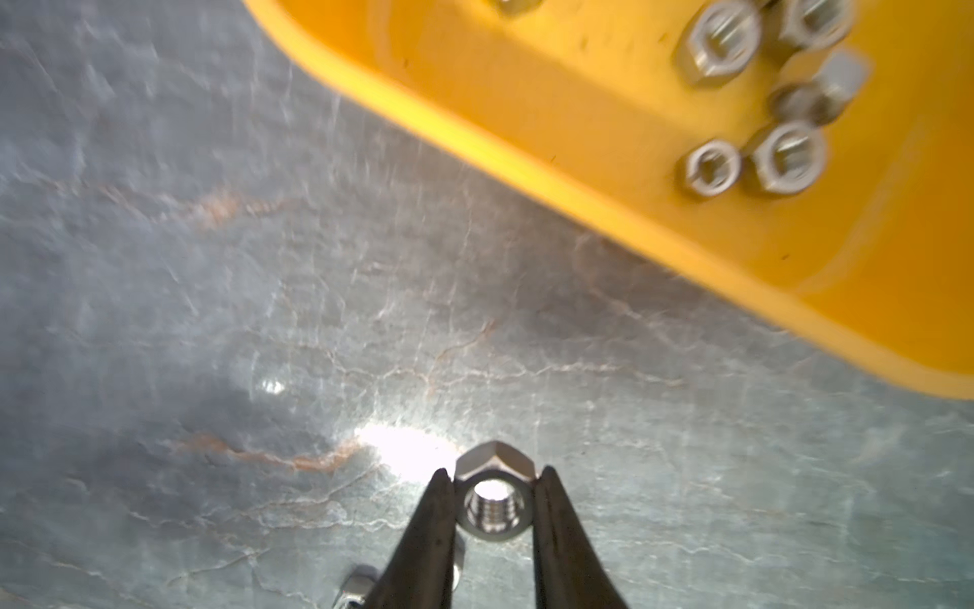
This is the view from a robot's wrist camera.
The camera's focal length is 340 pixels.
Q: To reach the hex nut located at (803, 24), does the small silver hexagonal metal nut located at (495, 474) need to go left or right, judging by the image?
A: right
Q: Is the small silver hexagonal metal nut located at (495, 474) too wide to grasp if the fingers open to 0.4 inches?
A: yes
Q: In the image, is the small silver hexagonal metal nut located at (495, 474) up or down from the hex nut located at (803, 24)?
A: down
